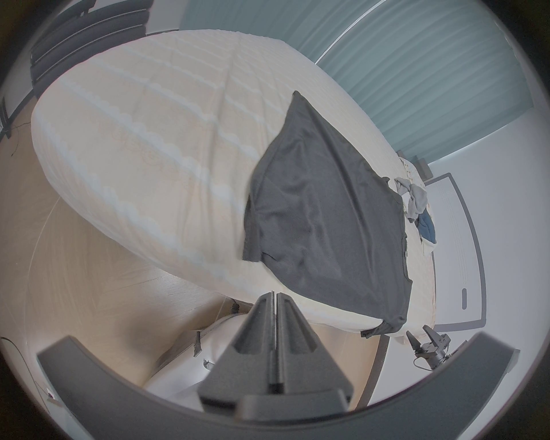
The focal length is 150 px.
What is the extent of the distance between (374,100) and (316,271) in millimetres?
1795

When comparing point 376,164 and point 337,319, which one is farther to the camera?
point 376,164

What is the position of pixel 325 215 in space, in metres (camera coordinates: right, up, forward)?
(0.080, 0.006, 0.222)

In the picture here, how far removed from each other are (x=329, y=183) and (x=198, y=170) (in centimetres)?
20.8

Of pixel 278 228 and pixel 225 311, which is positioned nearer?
pixel 278 228

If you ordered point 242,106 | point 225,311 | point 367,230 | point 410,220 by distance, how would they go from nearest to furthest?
point 242,106 < point 367,230 < point 225,311 < point 410,220

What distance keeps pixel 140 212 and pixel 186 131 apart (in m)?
0.110

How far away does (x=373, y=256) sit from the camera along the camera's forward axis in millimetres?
274

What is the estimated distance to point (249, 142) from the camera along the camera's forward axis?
19.5 cm

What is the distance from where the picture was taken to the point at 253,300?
0.164 metres

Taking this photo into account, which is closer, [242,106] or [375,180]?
[242,106]

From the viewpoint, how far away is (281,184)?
19.6cm

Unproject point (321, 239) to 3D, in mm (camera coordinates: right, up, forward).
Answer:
(67, -27, 203)

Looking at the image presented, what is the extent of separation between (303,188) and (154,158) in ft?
0.628

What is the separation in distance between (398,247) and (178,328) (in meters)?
0.784

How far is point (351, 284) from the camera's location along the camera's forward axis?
21.5 centimetres

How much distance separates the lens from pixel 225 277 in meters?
0.149

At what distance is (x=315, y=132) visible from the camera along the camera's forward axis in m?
0.286

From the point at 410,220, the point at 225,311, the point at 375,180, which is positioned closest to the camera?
the point at 375,180

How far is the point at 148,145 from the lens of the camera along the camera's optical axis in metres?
0.120

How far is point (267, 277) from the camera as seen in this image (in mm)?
164

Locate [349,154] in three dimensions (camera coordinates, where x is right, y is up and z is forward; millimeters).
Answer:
(202, 174, 349)

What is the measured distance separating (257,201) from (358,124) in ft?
2.469
